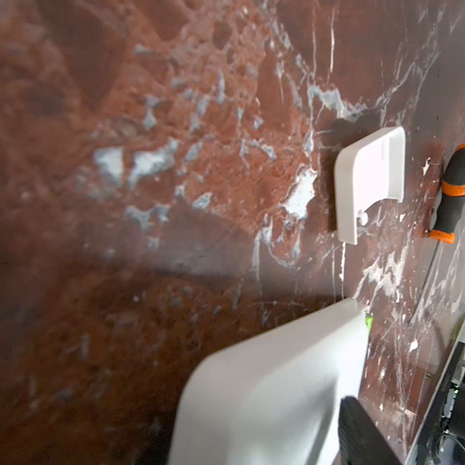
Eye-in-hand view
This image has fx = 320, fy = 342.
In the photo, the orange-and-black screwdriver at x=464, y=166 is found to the right of the gripper.
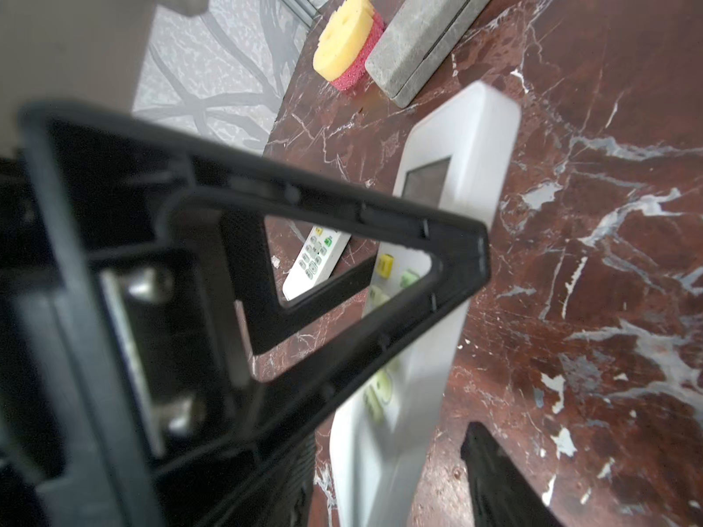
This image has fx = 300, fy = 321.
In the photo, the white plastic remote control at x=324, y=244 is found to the left of the gripper.
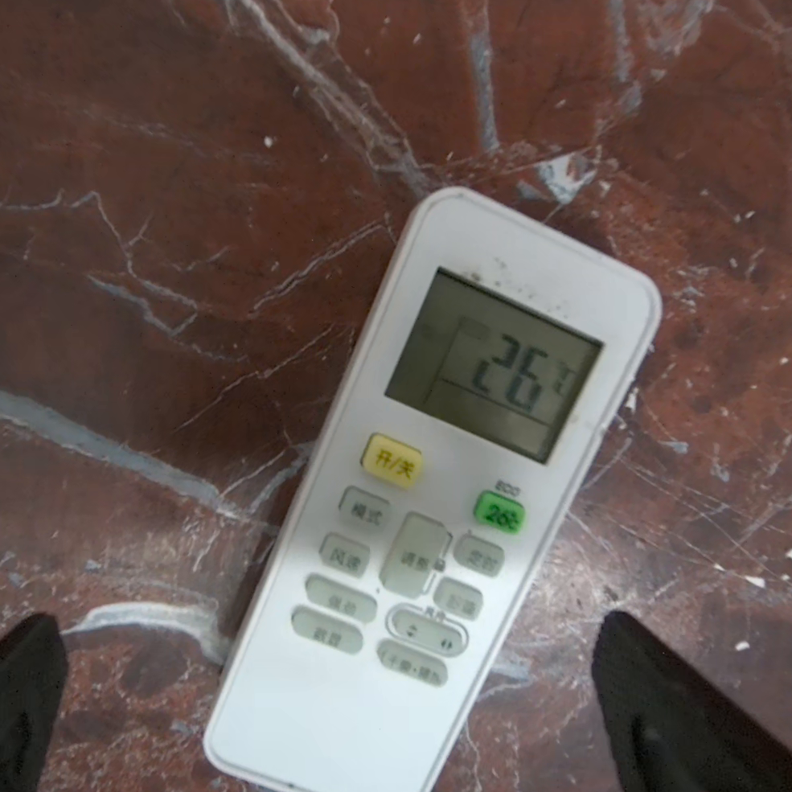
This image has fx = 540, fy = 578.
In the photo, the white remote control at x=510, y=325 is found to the right of the gripper.
